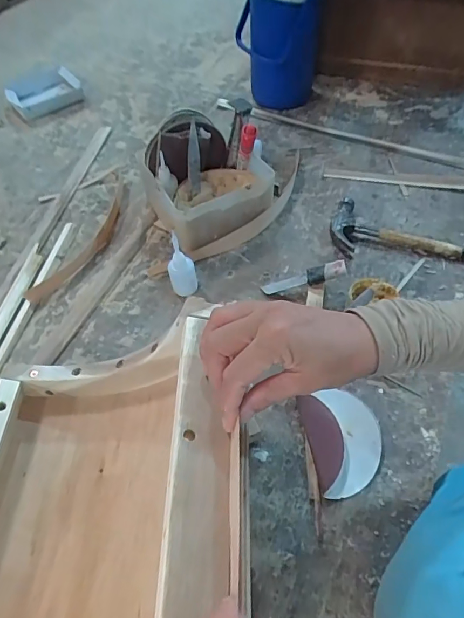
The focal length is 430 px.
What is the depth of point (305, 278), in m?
0.553
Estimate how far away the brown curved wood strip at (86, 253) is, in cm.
64.3
